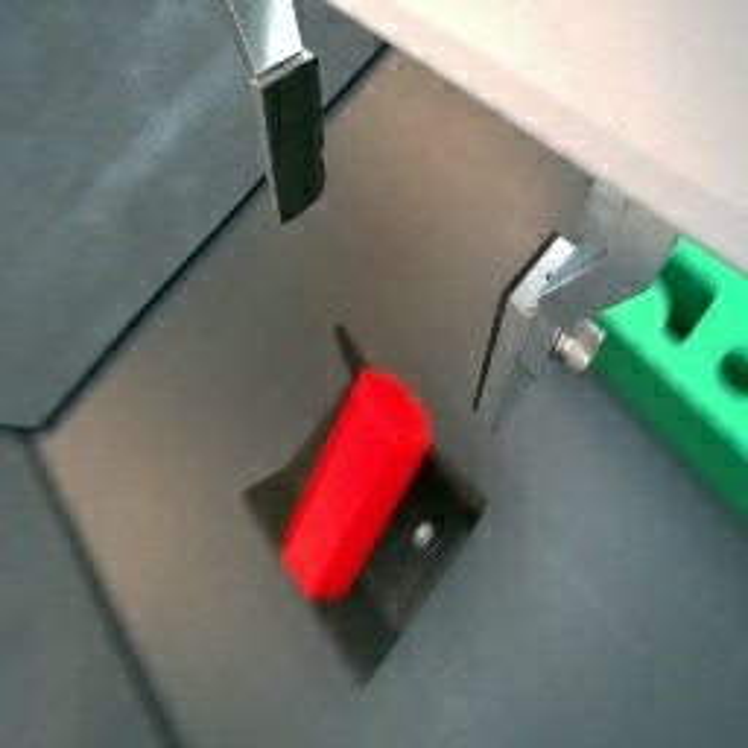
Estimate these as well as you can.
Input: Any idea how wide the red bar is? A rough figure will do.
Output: It measures about 0.05 meters.
